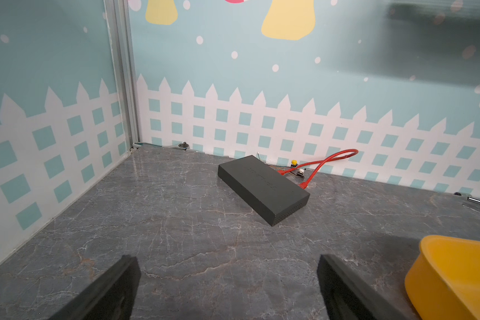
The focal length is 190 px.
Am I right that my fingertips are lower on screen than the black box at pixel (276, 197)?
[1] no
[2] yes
[2] yes
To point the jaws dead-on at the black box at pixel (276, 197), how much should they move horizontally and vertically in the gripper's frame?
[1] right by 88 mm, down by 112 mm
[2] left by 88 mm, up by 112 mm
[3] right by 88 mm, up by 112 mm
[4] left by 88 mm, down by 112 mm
[1] right by 88 mm, down by 112 mm
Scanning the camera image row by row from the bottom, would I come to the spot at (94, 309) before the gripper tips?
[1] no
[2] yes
[2] yes
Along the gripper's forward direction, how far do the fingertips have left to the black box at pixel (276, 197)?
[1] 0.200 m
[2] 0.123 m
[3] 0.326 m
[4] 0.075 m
[1] 0.200 m
